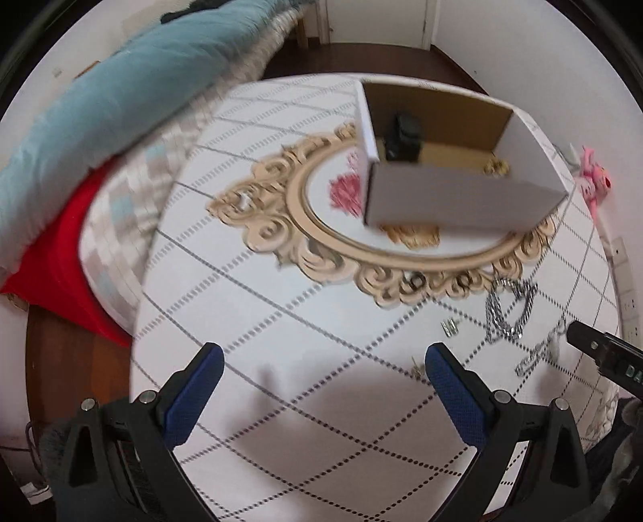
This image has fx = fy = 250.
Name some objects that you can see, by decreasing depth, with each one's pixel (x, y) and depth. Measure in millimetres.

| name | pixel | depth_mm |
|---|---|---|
| white cardboard box | [481, 164] | 215 |
| gold jewelry piece | [495, 167] | 204 |
| silver chain bracelet | [526, 290] | 166 |
| small metal clip | [449, 326] | 162 |
| small metal clip | [418, 372] | 153 |

